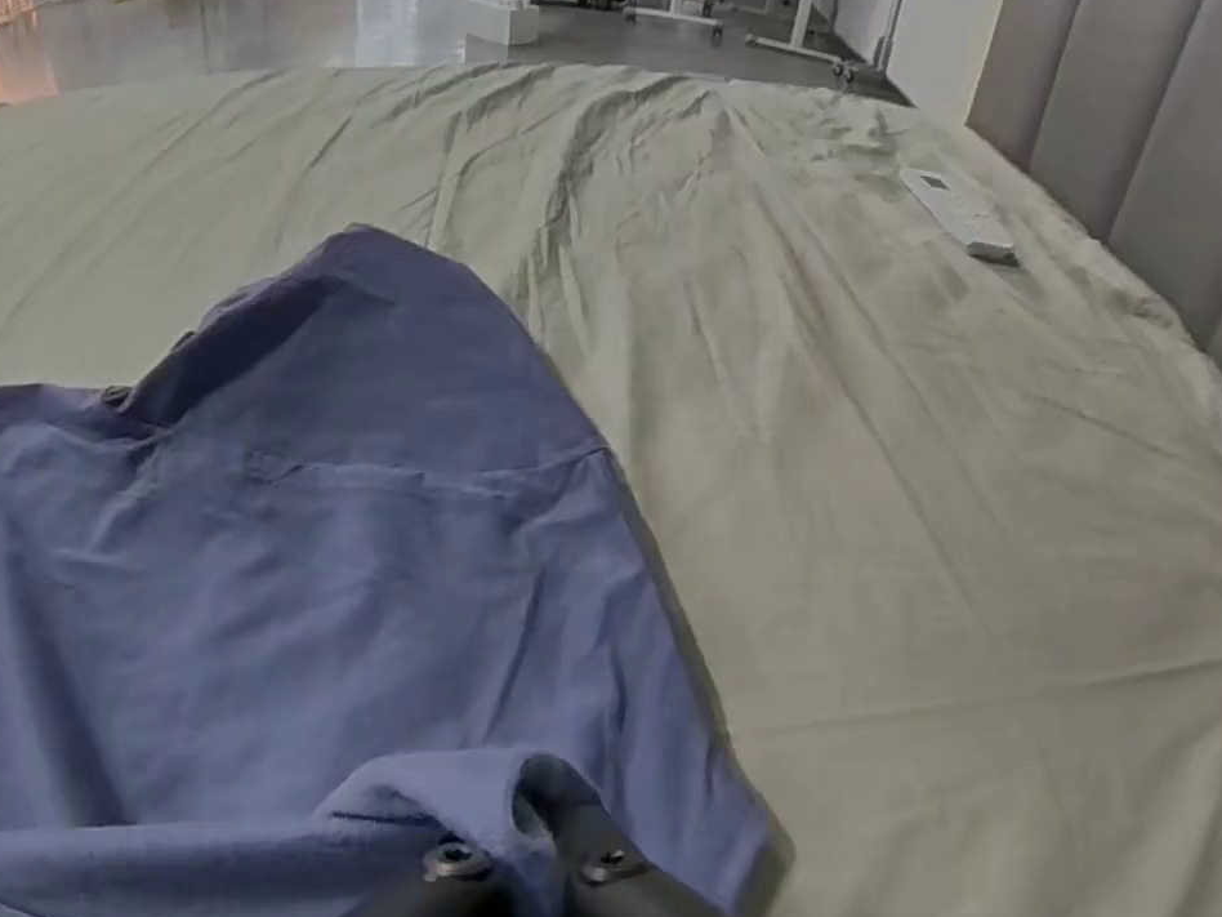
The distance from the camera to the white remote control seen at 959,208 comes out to 53.0 centimetres.
